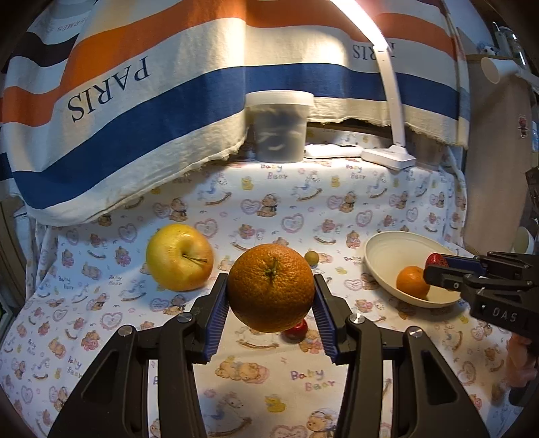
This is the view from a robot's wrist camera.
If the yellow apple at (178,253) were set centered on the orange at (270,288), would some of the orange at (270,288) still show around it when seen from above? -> no
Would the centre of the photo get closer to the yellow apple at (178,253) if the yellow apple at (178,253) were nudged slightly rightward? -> yes
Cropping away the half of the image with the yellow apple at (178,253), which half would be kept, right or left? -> right
